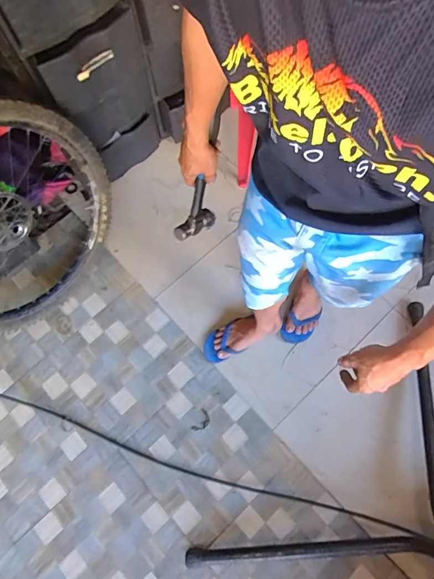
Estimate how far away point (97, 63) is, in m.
1.022
